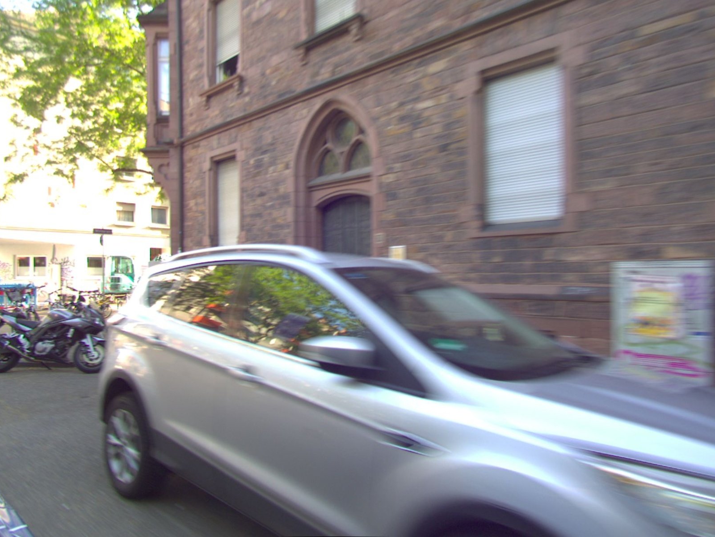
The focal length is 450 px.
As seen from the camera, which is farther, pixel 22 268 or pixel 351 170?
pixel 22 268

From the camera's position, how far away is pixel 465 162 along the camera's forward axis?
20.4ft

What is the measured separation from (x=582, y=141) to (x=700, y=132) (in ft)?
3.54

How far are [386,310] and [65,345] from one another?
637cm

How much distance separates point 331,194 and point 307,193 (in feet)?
1.74

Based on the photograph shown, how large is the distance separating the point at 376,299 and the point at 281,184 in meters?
5.62

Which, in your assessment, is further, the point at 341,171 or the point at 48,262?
the point at 48,262

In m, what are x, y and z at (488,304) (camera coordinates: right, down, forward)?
(0.84, 0.22, 2.91)

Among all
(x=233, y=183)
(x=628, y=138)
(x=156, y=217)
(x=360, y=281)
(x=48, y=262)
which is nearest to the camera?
(x=360, y=281)

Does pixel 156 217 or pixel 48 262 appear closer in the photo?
pixel 48 262

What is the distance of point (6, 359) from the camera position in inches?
281

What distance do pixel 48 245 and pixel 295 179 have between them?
2270 centimetres

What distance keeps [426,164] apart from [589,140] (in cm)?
214

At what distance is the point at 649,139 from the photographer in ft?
16.1

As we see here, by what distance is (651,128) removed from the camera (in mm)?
4858

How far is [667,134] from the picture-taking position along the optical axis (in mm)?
4829

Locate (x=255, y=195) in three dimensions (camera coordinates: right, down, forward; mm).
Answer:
(-2116, -1465, 9121)

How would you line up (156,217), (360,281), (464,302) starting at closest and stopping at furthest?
(360,281)
(464,302)
(156,217)

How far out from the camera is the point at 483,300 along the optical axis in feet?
9.38

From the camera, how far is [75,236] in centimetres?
2435

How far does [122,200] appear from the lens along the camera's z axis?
26.3 meters

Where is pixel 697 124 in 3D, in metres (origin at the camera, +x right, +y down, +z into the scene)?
(3.46, -1.43, 4.72)

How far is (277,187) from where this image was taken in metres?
8.61
